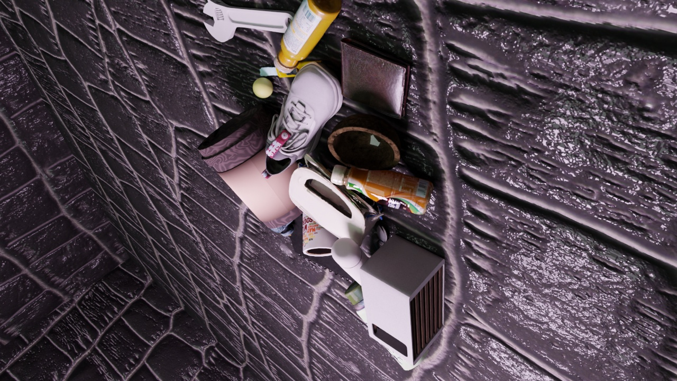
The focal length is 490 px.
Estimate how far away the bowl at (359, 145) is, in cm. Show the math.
Edge pixels: (327, 142), (399, 142)
Actual span parallel to the image plane ≈ 12.0 cm
Apparent span = 399 - 327 = 72 px
Depth = focal length · actual span / apparent span = 490 · 12.0 / 72 = 81.7 cm
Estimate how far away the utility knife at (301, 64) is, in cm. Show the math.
Edge pixels: (259, 71), (321, 62)
Actual span parallel to the image plane ≈ 11.6 cm
Apparent span = √((321 - 259)² + (71 - 62)²) = 63 px
Depth = focal length · actual span / apparent span = 490 · 11.6 / 63 = 90.2 cm
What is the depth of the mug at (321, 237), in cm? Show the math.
Edge pixels: (306, 215), (306, 255)
Actual span parallel to the image plane ≈ 8.8 cm
Apparent span = 255 - 215 = 40 px
Depth = focal length · actual span / apparent span = 490 · 8.8 / 40 = 107.8 cm
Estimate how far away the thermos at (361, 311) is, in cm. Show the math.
Edge pixels: (348, 287), (413, 368)
Actual span parallel to the image plane ≈ 24.4 cm
Apparent span = √((413 - 348)² + (368 - 287)²) = 104 px
Depth = focal length · actual span / apparent span = 490 · 24.4 / 104 = 115.0 cm
